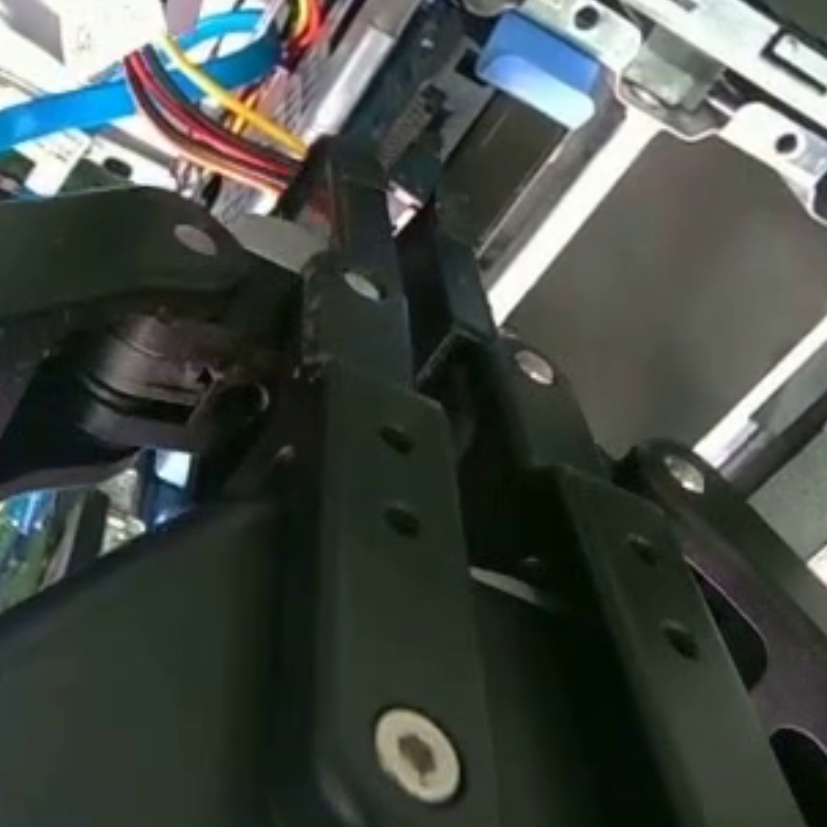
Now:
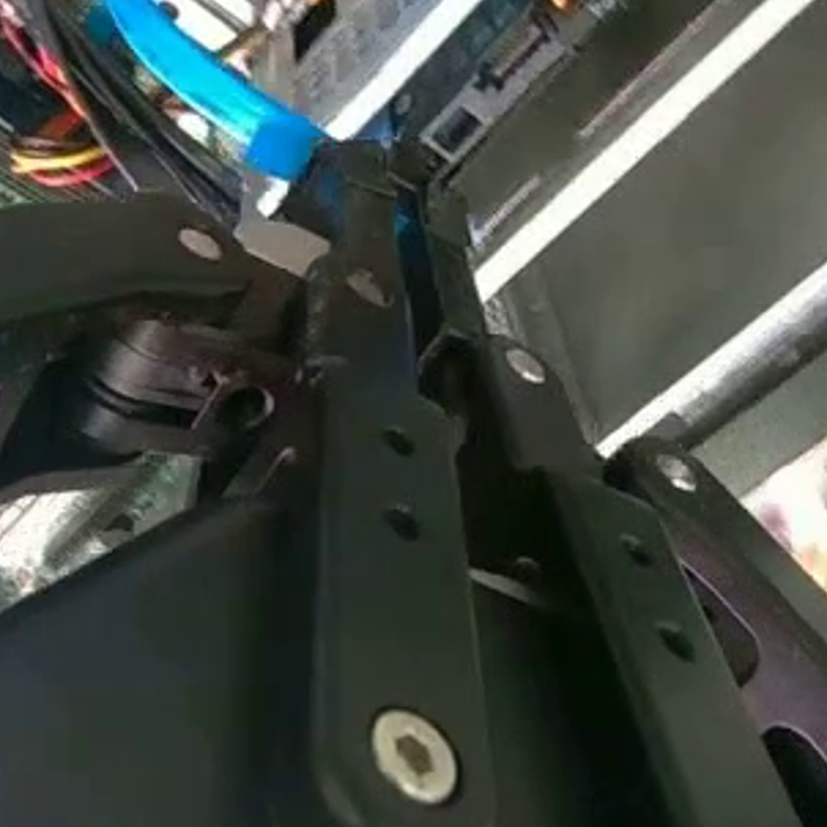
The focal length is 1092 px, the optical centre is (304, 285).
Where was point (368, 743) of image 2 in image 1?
on the gripper
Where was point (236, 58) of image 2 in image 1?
hidden
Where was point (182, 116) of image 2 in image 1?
hidden
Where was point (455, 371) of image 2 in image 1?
on the gripper
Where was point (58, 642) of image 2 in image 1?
on the gripper
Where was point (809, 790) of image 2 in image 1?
on the gripper
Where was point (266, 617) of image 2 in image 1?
on the gripper
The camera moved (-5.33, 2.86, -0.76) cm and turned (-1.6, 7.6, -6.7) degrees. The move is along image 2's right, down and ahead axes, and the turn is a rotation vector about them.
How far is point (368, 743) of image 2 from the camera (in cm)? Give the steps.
Match in image 1: it moves with the camera, so can't triangulate
Depth ≈ 6.2 cm
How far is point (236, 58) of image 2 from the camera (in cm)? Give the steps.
Match in image 1: hidden, so can't triangulate
Depth ≈ 27.5 cm
